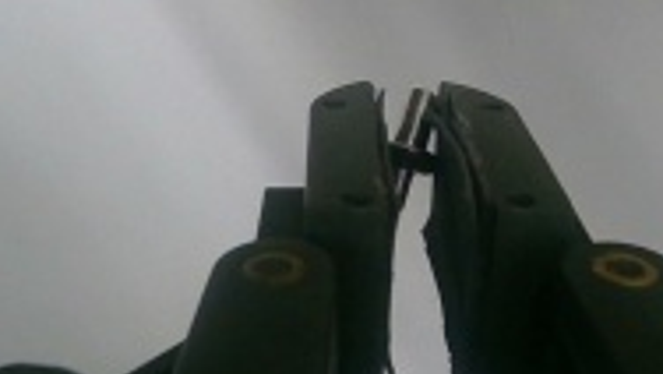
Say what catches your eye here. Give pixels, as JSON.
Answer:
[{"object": "small metal screw", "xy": [410, 132]}]

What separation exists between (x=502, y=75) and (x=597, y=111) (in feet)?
0.115

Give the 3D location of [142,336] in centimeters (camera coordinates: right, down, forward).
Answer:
(-6.5, 5.1, 27.0)

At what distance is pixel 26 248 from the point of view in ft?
0.860

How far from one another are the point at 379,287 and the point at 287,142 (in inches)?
7.01

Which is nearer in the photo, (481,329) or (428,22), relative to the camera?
(481,329)

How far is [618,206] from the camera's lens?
26.3cm

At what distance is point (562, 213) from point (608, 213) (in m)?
0.197

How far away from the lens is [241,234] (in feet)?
0.863

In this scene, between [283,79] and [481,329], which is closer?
[481,329]

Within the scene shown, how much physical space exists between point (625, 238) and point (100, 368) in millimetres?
188

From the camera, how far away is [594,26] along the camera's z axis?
0.821 feet

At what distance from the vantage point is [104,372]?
0.272 m

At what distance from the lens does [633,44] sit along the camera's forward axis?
25.2 cm

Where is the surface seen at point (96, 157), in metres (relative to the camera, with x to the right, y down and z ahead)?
(-0.078, -0.010, 0.256)

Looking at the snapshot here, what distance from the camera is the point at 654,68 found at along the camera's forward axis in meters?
0.253

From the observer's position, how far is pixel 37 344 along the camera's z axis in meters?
0.269

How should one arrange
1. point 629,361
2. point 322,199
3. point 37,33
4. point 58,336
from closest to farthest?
point 629,361
point 322,199
point 37,33
point 58,336
